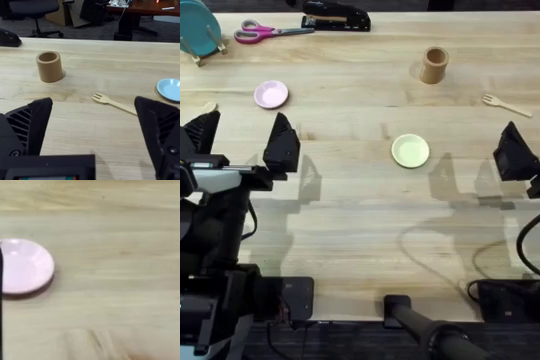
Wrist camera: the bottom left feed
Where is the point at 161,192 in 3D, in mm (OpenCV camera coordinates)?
(89, -99, 571)

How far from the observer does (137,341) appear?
1.260 feet

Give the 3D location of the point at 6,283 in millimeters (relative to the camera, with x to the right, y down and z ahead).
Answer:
(-78, 13, 405)

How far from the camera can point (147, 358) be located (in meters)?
0.373

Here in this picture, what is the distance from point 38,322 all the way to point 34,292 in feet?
0.119

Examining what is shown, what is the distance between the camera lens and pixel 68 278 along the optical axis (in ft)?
1.410

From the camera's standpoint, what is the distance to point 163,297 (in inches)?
16.83

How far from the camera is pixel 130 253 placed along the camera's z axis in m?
0.470

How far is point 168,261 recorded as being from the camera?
46.7 cm

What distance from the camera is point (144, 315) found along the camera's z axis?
1.336 feet

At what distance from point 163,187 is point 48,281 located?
0.794 feet

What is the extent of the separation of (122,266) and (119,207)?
0.346 ft

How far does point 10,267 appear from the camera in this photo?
42.2cm

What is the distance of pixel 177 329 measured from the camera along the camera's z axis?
0.401m

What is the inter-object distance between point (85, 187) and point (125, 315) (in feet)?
0.707

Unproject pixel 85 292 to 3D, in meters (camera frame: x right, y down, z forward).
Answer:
(-0.005, 0.021, 0.419)
